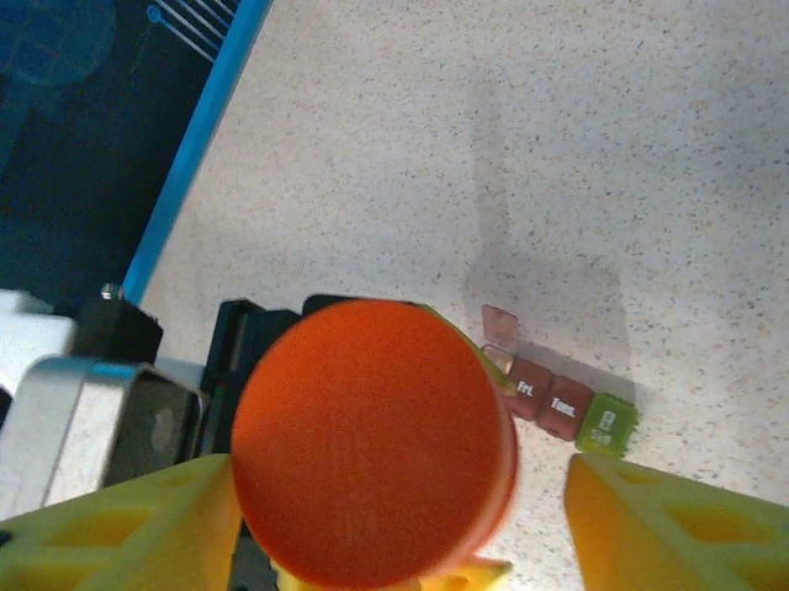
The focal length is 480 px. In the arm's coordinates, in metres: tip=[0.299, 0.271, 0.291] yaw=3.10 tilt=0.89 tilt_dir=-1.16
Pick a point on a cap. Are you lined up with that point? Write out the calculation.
Cap: at (370, 437)
Spot straight below the gripper: (403, 479)
Error right in the picture ~ 0.003 m
Error up in the picture ~ 0.007 m
Picture right, in the arm's axes = (cos(yaw), sin(yaw)) = (cos(3.10), sin(3.10)) = (-0.999, 0.042)
Picture up, in the arm's axes = (-sin(yaw), cos(yaw)) = (-0.042, -0.999)
Move = error right * picture right + error up * picture up = 0.003 * (-0.999, 0.042) + 0.007 * (-0.042, -0.999) = (-0.003, -0.007) m
Goal = tip + move = (0.299, 0.271) + (-0.003, -0.007) = (0.296, 0.264) m
Distance to move = sqrt((-0.003)**2 + (-0.007)**2) = 0.008 m
Lined up (within 0.02 m)? 0.008 < 0.02, so yes
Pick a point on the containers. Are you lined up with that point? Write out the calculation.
Containers: at (562, 405)
Spot straight below the gripper: (403, 479)
Error right in the picture ~ -0.015 m, after correcting for the viewing angle (in raw pixels, the point is right of the landing spot)
Error up in the picture ~ 0.035 m
Picture right, in the arm's axes = (cos(yaw), sin(yaw)) = (cos(3.10), sin(3.10)) = (-0.999, 0.042)
Picture up, in the arm's axes = (-sin(yaw), cos(yaw)) = (-0.042, -0.999)
Move = error right * picture right + error up * picture up = -0.015 * (-0.999, 0.042) + 0.035 * (-0.042, -0.999) = (0.014, -0.036) m
Goal = tip + move = (0.299, 0.271) + (0.014, -0.036) = (0.313, 0.235) m
Distance to move = sqrt(0.014**2 + (-0.036)**2) = 0.039 m
Lined up (within 0.02 m)? 0.039 >= 0.02, so no
